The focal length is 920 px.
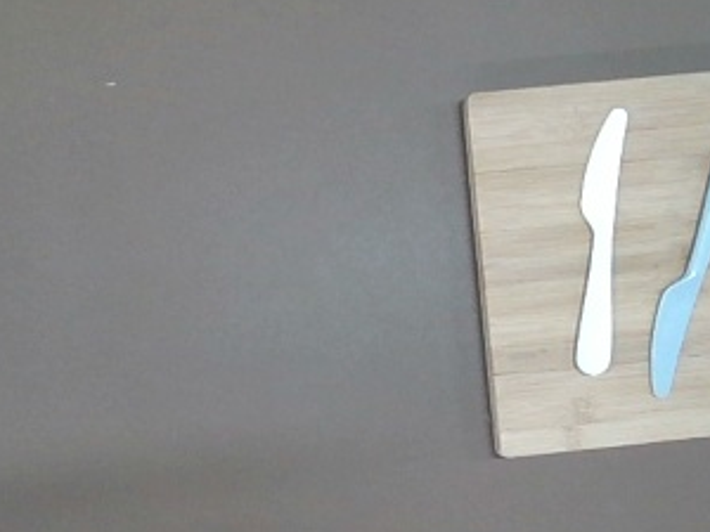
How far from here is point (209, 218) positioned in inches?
23.78

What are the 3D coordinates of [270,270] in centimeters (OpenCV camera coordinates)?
(-5.5, 0.4, 60.4)

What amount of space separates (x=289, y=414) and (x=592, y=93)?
286 millimetres

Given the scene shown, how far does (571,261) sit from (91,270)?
1.024 feet

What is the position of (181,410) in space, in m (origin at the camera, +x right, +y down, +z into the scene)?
(-0.114, 0.095, 0.592)

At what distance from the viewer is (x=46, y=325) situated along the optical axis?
1.939ft

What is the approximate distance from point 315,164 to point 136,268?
0.136 metres

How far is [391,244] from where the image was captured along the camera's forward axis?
611mm

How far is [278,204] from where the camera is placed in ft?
1.994

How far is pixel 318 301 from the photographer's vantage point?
1.982 ft

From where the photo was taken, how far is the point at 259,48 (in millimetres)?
615

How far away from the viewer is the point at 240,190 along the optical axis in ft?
1.991

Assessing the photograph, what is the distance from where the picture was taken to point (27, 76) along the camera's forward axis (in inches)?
23.77

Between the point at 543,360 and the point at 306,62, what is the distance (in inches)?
9.77

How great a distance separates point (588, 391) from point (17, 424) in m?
0.374

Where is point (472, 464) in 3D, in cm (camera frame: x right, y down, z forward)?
(7.8, 13.3, 60.2)

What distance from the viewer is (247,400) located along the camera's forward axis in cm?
59.6

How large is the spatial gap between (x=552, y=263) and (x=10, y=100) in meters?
0.367
